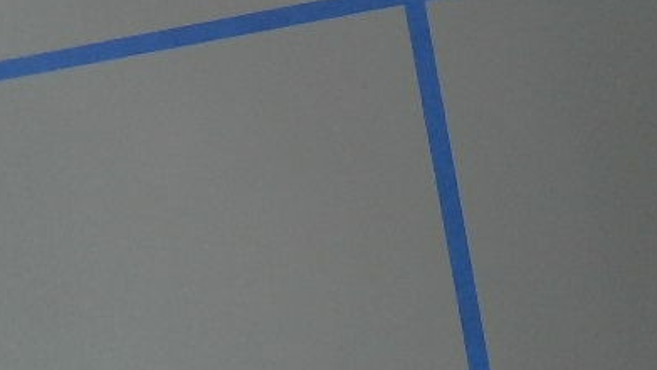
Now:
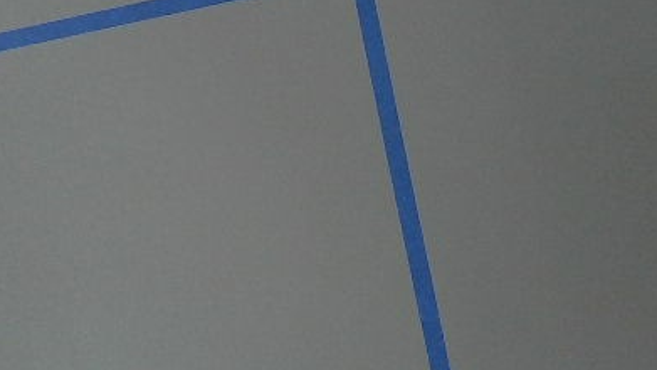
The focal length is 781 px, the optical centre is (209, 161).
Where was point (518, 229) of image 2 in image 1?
[573, 278]
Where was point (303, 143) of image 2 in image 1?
[347, 183]
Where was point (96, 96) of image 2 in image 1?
[127, 128]
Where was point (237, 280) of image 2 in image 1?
[275, 325]
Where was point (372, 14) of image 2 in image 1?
[425, 46]
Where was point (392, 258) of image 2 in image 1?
[439, 306]
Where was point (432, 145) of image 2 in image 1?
[485, 188]
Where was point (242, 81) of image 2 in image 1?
[284, 115]
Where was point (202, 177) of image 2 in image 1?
[239, 216]
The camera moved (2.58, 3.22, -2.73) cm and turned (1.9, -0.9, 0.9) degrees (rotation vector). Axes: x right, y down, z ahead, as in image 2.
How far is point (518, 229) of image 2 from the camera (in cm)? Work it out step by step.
Same point in image 1: (573, 278)
Lens distortion: small
Without the rotation = (573, 278) rotated by (-1.9, 0.9, -0.9) degrees = (592, 300)
Parallax in x = 592 − 518 = 74 px
Pixels from centre = 592 − 209 = 383 px
Depth = (focal length × move right − pixels from centre × move ahead) / parallax = (781 × 2.58 − 383 × (-2.73)) / 74 = (2014.98 − (-1045.59)) / 74 = 3060.57 / 74 = 41.4 cm
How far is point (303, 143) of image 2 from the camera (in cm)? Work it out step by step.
Same point in image 1: (347, 183)
Lens distortion: small
Without the rotation = (347, 183) rotated by (-1.9, 0.9, -0.9) degrees = (360, 207)
Parallax in y = 207 − 143 = 64 px
Pixels from centre = 207 − 161 = 46 px
Depth = (focal length × move down − pixels from centre × move ahead) / parallax = (781 × 3.22 − 46 × (-2.73)) / 64 = (2514.82 − (-125.58)) / 64 = 2640.4 / 64 = 41.3 cm
